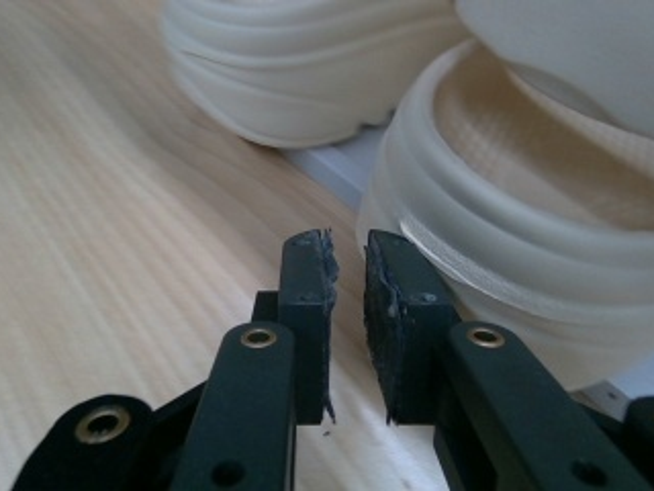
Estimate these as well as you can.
Q1. Please tell me the depth of the spot at pixel [409, 305] as seen from the camera. Use cm.
A1. 7.4 cm.

Q2. What's the distance from my viewpoint to the spot at pixel [99, 43] (cm)?
A2. 22.5 cm.

Q3. Is the spot at pixel [27, 273] more remote from the camera than the spot at pixel [95, 174]?
A3. No.

Q4. How far is it from the spot at pixel [393, 344] over to the spot at pixel [350, 373] (cm)?
A4. 6.0 cm.

Q5. The spot at pixel [350, 373] and the spot at pixel [393, 344]: which of them is farther from the lens?
A5. The spot at pixel [350, 373].

